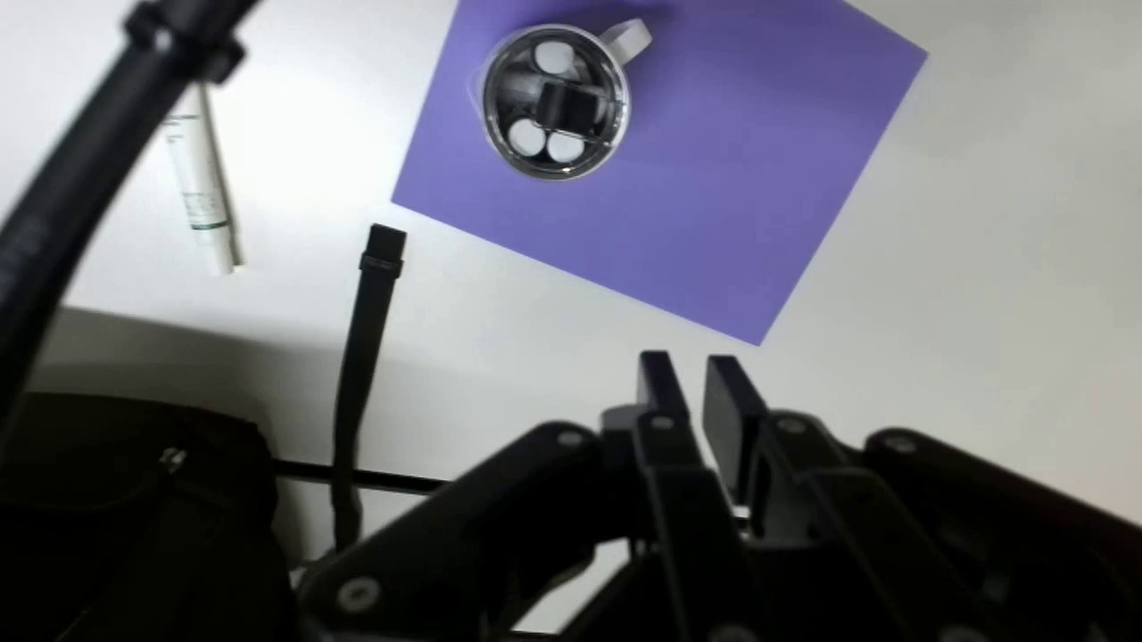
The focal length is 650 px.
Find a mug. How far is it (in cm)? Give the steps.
Position in the image: (565, 59)
Endpoints: (480, 106), (630, 97)
Apparent span = √((630 − 480)² + (106 − 97)²) = 150 px
Physical span ≈ 8.5 cm
Distance from the camera = focal length × physical span ÷ apparent span = 650 × 8.5 ÷ 150 = 36.8 cm
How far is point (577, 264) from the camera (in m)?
0.52
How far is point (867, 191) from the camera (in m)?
0.53
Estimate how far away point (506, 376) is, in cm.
54.9
